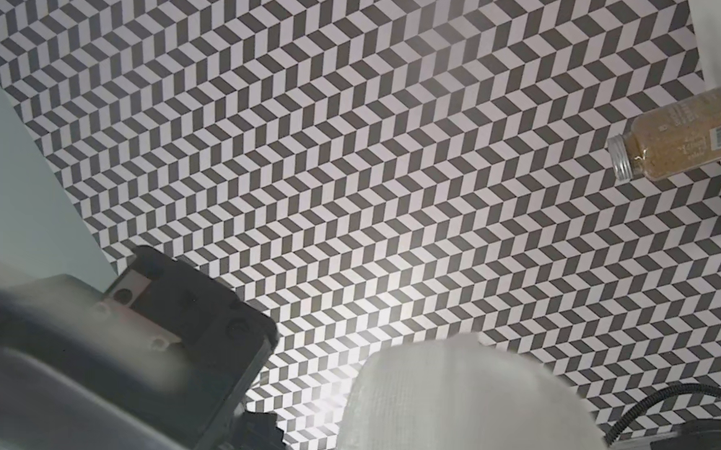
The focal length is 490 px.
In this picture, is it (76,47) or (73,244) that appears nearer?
(76,47)

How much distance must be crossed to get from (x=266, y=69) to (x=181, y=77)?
0.133m

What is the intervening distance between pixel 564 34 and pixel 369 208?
341 mm

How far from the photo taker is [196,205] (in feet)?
2.678

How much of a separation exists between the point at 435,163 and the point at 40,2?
59.0 cm

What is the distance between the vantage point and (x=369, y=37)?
2.018 feet

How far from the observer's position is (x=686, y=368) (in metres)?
0.641

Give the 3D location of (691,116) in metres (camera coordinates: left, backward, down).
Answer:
(-0.292, -0.379, -0.090)

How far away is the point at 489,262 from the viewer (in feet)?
2.227

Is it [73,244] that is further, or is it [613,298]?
[73,244]

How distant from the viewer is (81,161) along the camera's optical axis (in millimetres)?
859

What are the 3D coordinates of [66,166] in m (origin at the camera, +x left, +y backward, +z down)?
(0.452, -0.874, -0.086)

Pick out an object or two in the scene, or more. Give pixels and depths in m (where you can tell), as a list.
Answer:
- spice jar [678, 140]: 0.383 m
- crumpled white tissue [463, 428]
- tube [116, 448]

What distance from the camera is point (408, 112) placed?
63.5 centimetres

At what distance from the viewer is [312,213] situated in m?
0.747

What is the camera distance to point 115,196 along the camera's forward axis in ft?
2.841

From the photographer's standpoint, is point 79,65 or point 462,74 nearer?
point 462,74

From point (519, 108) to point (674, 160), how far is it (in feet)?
0.728
